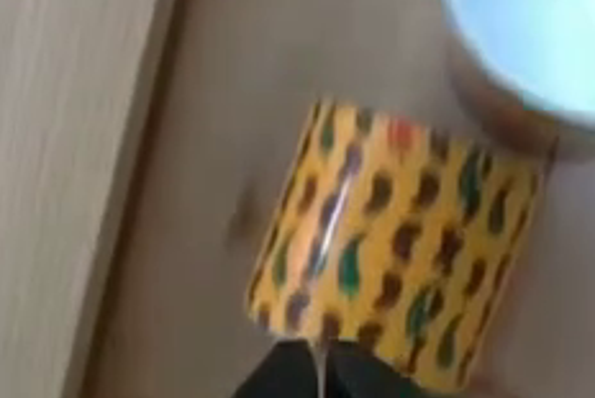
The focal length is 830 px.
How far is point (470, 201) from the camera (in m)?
0.197
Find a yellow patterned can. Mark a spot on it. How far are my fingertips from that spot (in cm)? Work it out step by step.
Where the fingertips would meet: pixel (320, 376), depth ≈ 11.0 cm
Yellow patterned can: pixel (403, 211), depth ≈ 19.4 cm
Ahead = object depth − fingertip depth = 19.4 − 11.0 = 8.4 cm
Right of the fingertips ≈ 2.7 cm
Down from the fingertips ≈ -2.4 cm
Straight-line distance = √(ahead² + right² + down²) = √(8.4² + 2.7² + (-2.4)²) = 9.1 cm
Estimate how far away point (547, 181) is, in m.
0.237
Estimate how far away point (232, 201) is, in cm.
26.2
